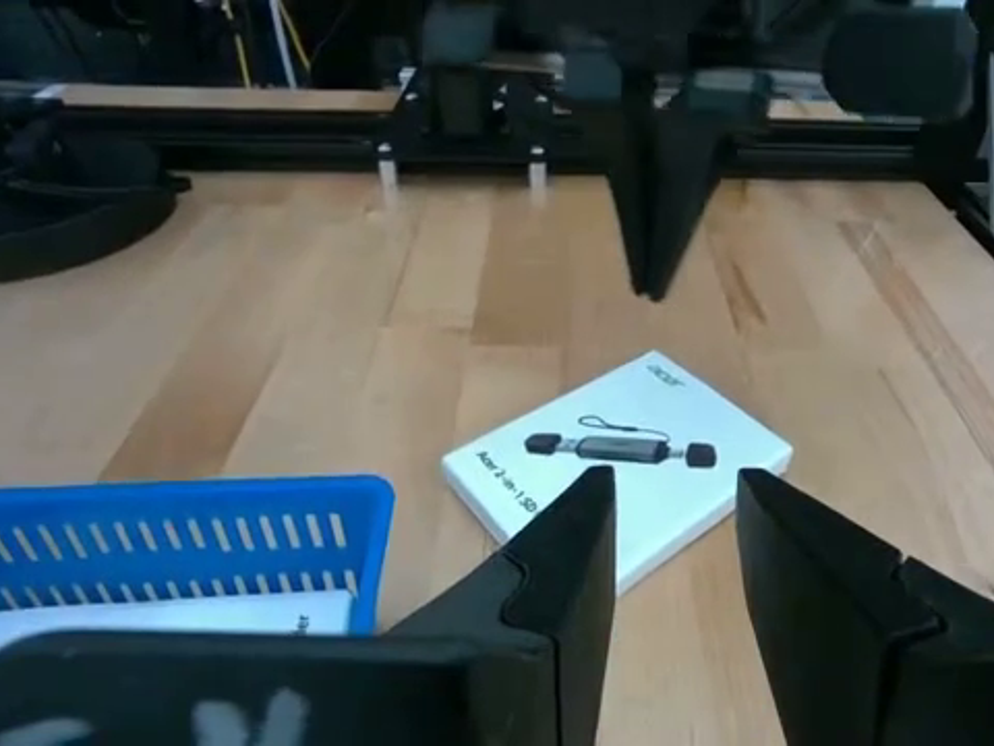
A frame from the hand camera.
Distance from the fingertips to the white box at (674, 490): 150 mm.
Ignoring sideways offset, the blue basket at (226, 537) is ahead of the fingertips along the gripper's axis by 80 mm.
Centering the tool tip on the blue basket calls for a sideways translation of 124 mm left.
